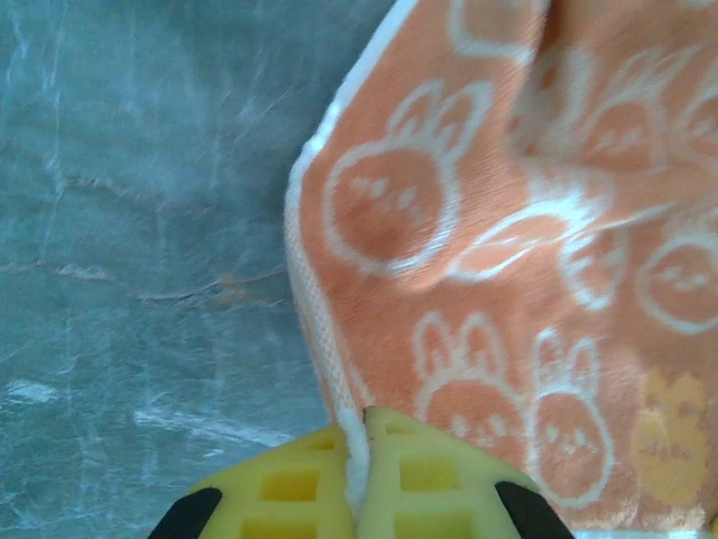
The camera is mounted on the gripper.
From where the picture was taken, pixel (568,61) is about 15.4cm away.
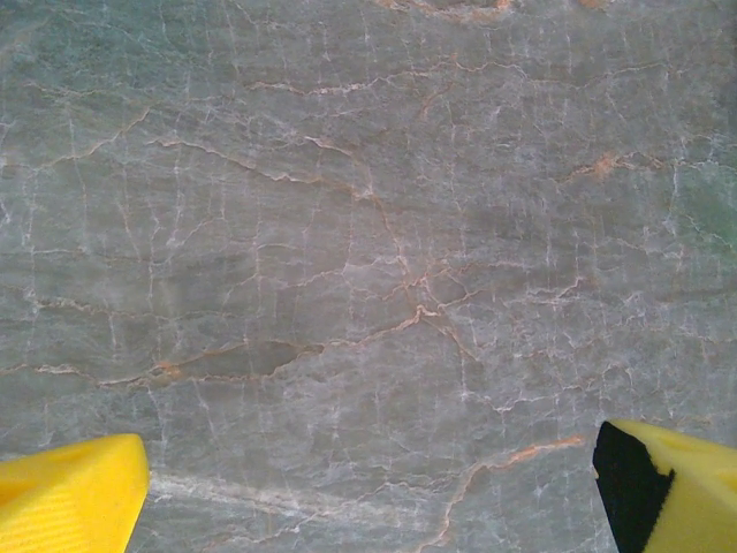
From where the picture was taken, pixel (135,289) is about 19.3cm away.
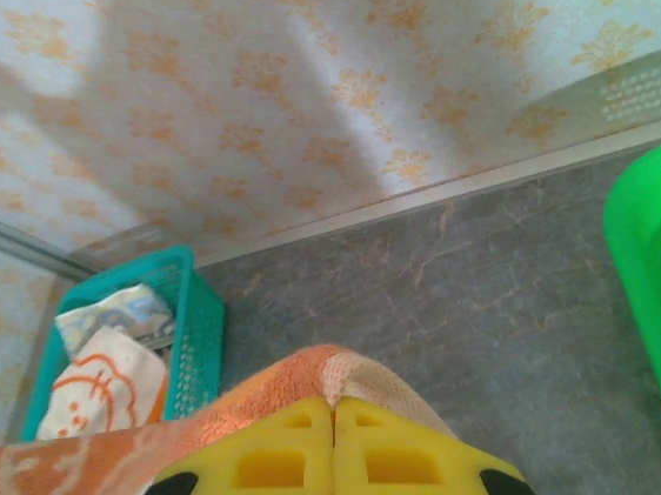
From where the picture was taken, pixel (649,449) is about 34.0cm away.
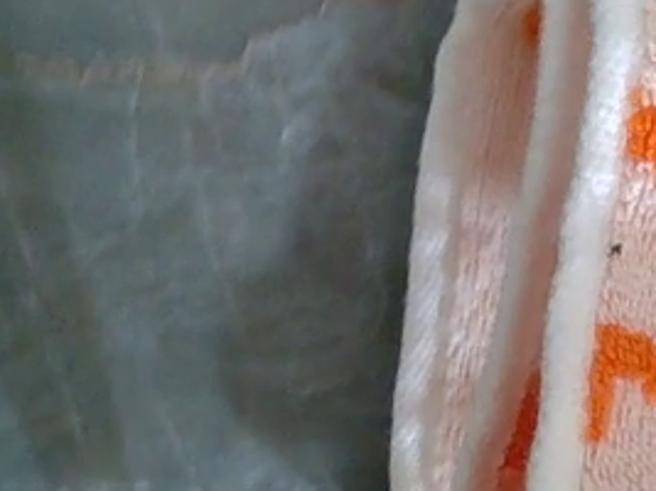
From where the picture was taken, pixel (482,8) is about 12.4cm away.
